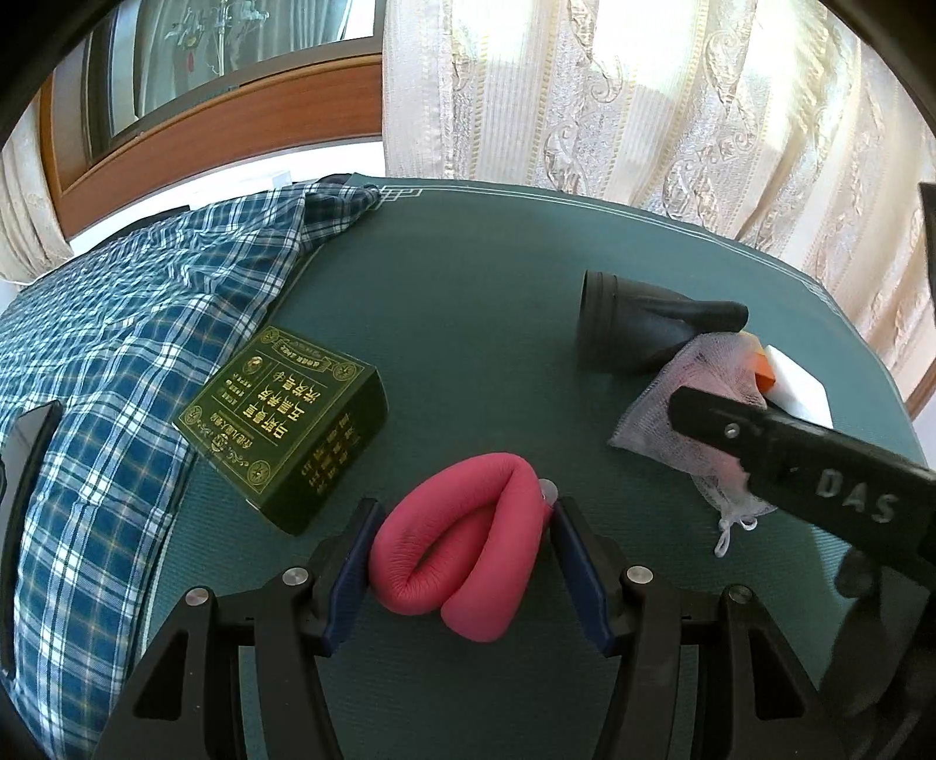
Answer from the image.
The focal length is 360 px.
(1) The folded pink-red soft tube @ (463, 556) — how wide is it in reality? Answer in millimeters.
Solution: 43 mm
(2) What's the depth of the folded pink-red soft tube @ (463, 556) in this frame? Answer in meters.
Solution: 0.099 m
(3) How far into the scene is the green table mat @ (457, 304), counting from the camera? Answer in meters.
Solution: 0.212 m
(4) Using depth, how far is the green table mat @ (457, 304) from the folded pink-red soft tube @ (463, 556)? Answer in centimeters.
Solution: 15.6 cm
